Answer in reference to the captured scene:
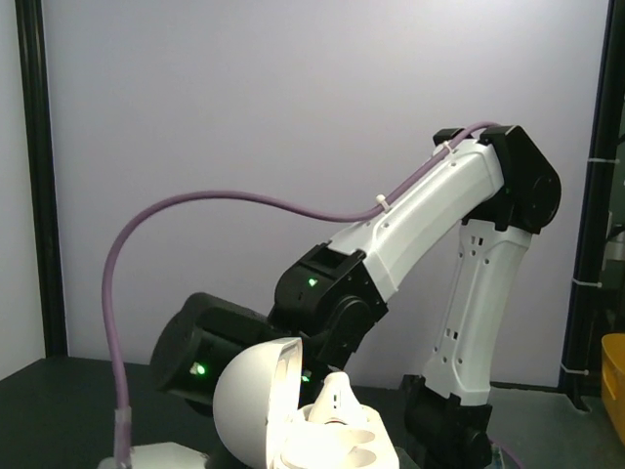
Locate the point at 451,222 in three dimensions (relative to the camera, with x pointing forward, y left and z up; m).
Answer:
(0.383, -0.128, 0.011)

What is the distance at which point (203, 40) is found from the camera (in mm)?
768

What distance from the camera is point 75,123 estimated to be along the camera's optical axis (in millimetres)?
831

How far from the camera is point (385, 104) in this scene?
2.412 feet

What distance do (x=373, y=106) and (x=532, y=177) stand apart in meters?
0.391

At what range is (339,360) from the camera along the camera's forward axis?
0.315m

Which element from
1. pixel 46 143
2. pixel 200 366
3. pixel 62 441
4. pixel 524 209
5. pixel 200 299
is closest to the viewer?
pixel 200 366

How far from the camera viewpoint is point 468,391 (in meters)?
0.428

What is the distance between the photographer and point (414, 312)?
0.779 m

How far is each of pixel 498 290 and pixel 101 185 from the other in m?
0.747

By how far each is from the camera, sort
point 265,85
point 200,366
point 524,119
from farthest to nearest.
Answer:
point 265,85 > point 524,119 > point 200,366

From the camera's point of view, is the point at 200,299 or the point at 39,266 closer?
the point at 200,299

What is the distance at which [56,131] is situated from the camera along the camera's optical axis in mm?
839

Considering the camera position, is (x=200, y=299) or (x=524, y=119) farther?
(x=524, y=119)

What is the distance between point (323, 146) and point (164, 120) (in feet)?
0.990

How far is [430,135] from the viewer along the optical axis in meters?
0.730

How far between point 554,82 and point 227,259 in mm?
656

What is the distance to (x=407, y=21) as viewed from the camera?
2.317 ft

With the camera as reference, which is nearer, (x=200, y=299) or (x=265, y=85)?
(x=200, y=299)

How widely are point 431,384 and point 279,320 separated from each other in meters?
0.211

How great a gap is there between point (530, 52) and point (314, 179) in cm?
41.9

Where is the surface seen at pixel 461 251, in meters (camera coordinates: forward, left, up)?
(0.459, -0.164, -0.019)

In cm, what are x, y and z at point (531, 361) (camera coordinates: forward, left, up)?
(76.2, -40.7, -23.5)
